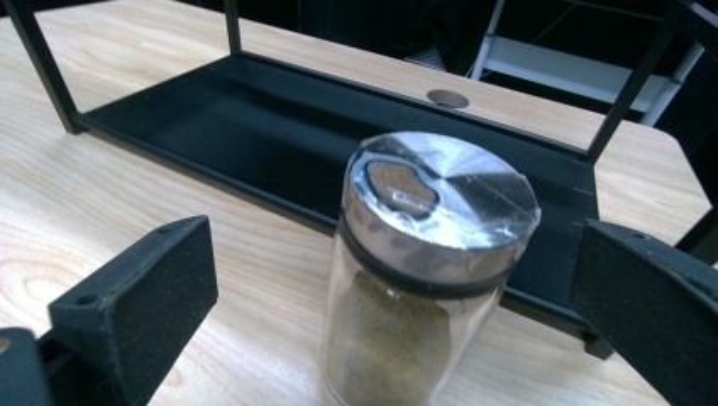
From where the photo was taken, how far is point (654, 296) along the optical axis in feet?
0.22

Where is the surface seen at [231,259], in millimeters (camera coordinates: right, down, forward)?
(-69, 31, 200)

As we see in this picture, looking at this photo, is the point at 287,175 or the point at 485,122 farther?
the point at 485,122

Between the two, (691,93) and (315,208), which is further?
(691,93)

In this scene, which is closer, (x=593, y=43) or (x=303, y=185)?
(x=303, y=185)

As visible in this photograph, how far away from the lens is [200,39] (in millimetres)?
466

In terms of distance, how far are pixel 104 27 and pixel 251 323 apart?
1.582 feet

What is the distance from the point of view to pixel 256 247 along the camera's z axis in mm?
209

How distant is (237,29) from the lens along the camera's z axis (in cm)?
39.2

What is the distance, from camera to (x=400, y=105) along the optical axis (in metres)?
0.36

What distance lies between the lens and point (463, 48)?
1782mm

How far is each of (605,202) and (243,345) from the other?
285 millimetres

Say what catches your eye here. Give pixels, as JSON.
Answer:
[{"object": "spice jar", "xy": [429, 261]}]

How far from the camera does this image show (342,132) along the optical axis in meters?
0.30

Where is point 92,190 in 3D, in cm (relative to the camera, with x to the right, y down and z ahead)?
(-16.7, -0.8, 22.9)

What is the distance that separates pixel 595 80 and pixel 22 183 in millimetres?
1722

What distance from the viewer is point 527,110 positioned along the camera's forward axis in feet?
1.37

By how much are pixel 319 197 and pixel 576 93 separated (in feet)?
5.08
